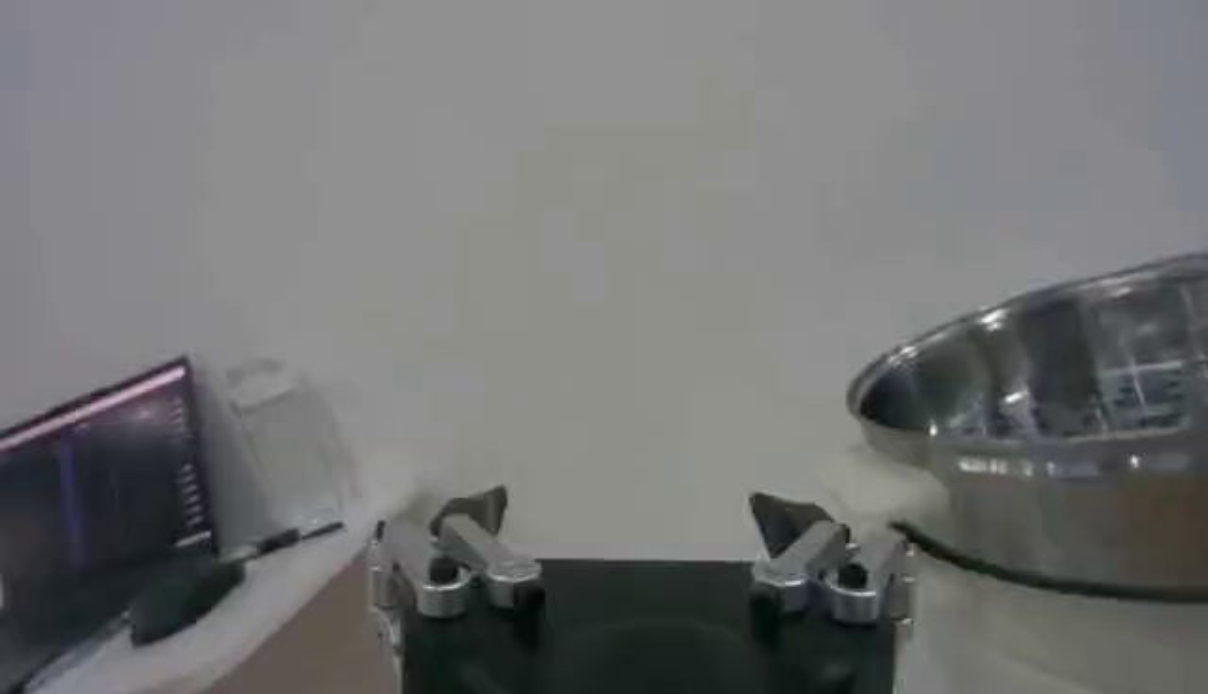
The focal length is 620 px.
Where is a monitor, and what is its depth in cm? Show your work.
Pixel: (102, 470)
Opposite edges: (75, 401), (120, 568)
Span in the image = sqrt((120 - 75)^2 + (568 - 401)^2) = 173 px
True span ≈ 23.4 cm
Distance = focal length * true span / span in the image = 620 * 23.4 / 173 = 83.9 cm
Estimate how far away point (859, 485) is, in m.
0.346
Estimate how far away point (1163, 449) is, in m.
0.234
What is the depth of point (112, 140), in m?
0.783
